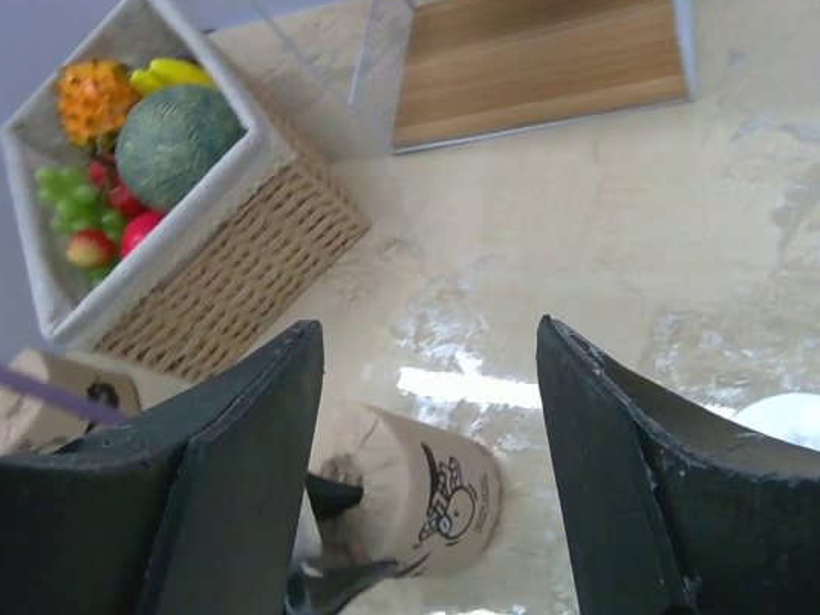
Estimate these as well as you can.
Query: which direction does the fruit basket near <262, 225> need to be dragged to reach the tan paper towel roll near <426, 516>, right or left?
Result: right
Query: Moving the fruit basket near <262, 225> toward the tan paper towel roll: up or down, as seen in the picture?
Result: down
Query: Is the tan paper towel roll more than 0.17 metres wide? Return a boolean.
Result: false
